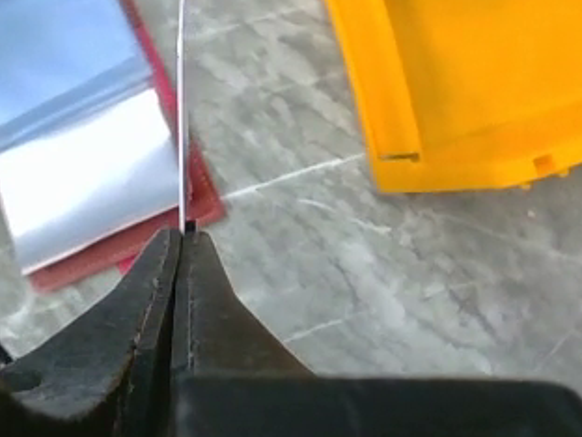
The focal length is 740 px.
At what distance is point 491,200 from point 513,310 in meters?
0.054

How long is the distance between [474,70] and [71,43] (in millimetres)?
190

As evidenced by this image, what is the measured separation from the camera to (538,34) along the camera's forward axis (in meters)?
0.343

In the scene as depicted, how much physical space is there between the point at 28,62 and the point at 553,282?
27.1 cm

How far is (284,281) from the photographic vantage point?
1.201 ft

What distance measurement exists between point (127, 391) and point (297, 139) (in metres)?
0.286

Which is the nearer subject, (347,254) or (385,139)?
(385,139)

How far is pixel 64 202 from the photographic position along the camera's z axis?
0.336m

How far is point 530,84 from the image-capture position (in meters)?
0.347

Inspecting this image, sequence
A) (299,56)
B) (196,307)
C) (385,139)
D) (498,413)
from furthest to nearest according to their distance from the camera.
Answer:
(299,56) > (385,139) > (196,307) > (498,413)

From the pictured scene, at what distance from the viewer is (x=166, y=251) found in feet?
0.426

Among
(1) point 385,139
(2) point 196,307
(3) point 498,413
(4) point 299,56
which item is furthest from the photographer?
(4) point 299,56

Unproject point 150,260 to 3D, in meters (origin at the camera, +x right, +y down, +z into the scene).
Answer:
(-0.024, 0.007, 0.125)

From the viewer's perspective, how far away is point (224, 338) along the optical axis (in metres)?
0.091

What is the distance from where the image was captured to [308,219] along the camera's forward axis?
361 mm

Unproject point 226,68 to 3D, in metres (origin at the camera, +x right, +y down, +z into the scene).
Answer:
(-0.031, -0.072, 0.349)

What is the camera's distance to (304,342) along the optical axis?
0.371m

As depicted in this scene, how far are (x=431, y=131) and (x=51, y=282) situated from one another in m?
0.201

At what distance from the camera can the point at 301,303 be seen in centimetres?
36.8

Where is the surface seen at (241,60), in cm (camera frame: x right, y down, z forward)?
(-2.4, -7.6, 34.8)

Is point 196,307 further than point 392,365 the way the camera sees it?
No

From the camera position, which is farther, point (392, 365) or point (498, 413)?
point (392, 365)

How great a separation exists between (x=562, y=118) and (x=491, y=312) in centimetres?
10.1
